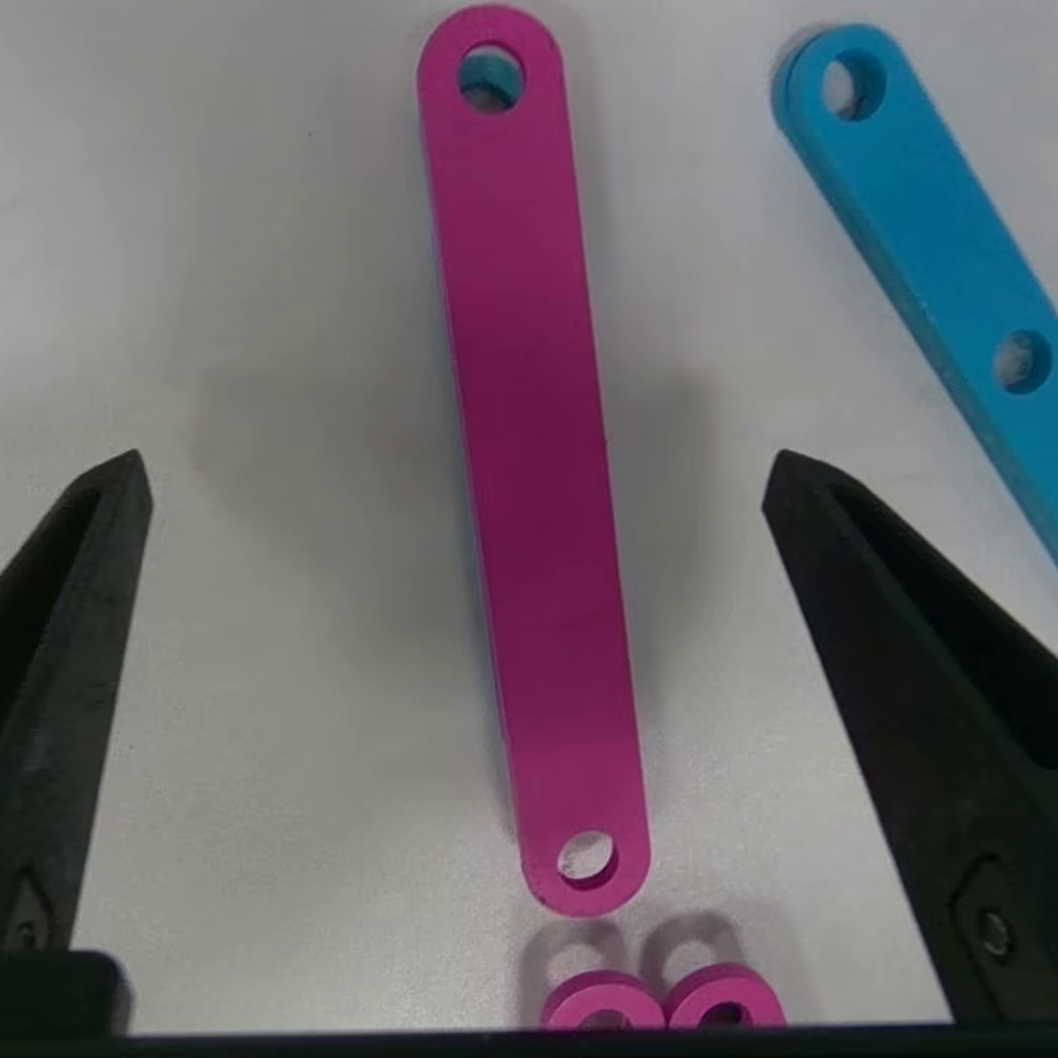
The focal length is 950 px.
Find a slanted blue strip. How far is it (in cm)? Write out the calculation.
Position in the image: (997, 329)
Edge pixels: (941, 378), (1054, 307)
Apparent size = √((1054 − 941)² + (378 − 307)²) = 133 px
Actual size ≈ 2.0 cm
Distance = focal length × actual size ÷ apparent size = 950 × 2.0 ÷ 133 = 14.3 cm
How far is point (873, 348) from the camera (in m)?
0.15
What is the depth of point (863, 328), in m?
0.15
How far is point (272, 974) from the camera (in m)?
0.15
